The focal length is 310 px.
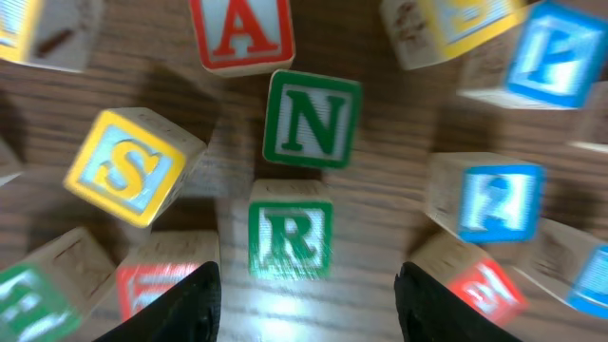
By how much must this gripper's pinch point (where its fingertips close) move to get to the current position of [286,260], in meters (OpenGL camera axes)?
(-0.006, 0.001, -0.017)

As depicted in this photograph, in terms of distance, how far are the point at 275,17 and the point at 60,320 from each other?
0.421 feet

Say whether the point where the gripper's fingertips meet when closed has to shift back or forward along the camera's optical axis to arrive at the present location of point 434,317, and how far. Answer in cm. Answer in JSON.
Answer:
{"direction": "back", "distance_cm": 2.7}

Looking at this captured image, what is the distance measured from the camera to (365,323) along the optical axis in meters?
0.157

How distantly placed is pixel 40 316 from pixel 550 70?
19.9cm

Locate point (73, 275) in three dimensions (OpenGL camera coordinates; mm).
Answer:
(-88, -39, -115)

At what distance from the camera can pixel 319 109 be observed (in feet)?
0.333

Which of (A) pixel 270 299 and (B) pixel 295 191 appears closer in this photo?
(B) pixel 295 191

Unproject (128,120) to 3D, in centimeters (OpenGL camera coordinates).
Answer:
(-5.6, 1.6, -9.7)

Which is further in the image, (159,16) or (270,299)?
(270,299)

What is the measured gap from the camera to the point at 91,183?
10.1 centimetres

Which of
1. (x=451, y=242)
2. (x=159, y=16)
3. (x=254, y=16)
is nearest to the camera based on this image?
(x=254, y=16)

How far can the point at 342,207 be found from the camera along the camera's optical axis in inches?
5.61

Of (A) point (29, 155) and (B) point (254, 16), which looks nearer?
(B) point (254, 16)

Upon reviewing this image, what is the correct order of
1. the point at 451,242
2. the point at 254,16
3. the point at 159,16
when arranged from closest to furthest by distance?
1. the point at 254,16
2. the point at 159,16
3. the point at 451,242

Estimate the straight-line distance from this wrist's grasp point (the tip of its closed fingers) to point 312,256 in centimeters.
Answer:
1.8

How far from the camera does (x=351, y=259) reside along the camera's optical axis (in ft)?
0.488

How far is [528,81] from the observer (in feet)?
0.349

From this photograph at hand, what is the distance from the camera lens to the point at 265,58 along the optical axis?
97 millimetres

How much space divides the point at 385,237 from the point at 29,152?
0.157 meters

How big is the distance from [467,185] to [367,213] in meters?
0.046

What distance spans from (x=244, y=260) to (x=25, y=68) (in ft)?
0.383

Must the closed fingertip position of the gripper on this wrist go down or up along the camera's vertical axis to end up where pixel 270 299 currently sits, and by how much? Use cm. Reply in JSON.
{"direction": "down", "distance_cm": 2.8}

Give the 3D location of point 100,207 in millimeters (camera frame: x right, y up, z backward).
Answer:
(-89, -16, -132)

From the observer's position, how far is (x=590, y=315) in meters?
0.170

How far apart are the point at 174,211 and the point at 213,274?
0.055 m

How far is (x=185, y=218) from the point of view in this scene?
0.448ft
